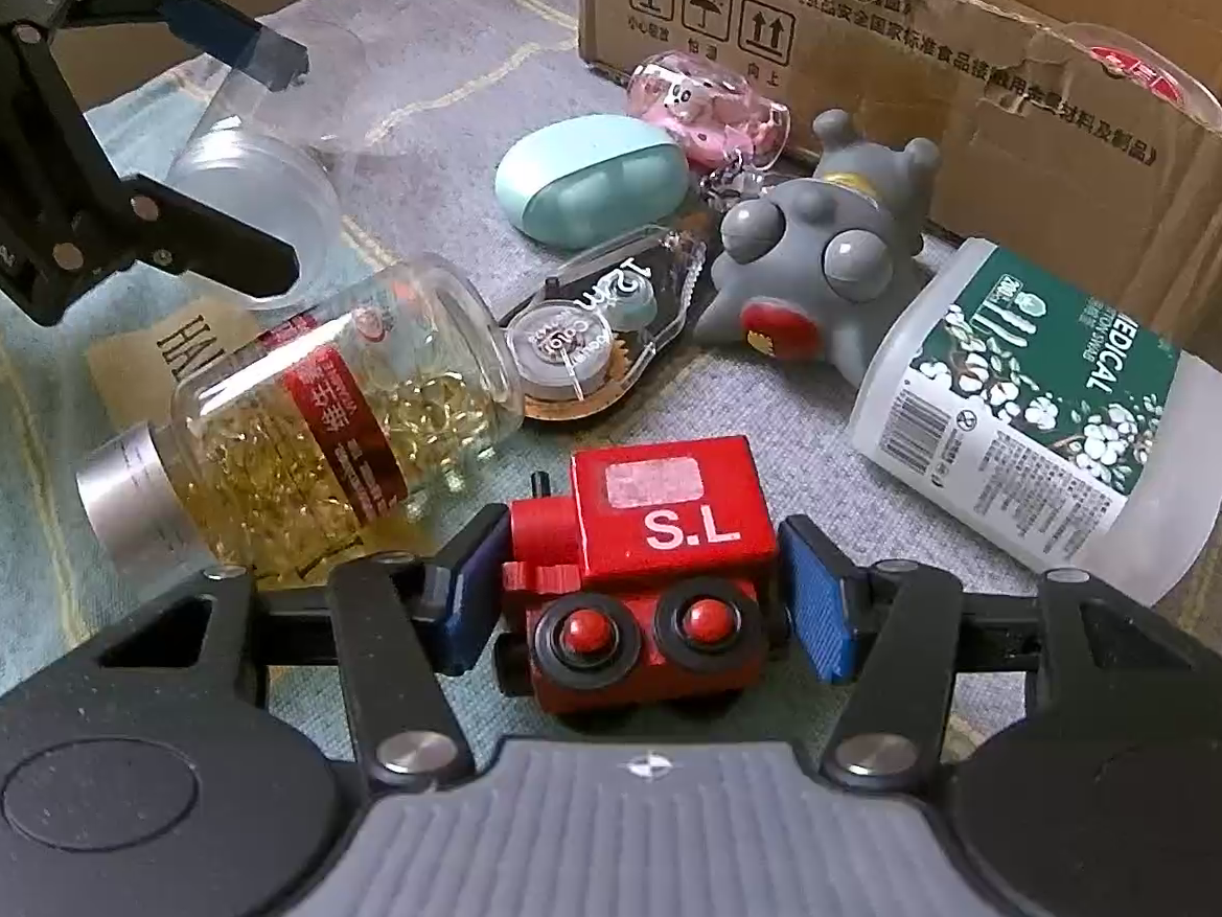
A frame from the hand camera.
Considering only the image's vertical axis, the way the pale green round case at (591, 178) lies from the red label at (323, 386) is up.
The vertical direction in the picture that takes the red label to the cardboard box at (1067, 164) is up.
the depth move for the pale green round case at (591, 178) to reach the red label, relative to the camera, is closer
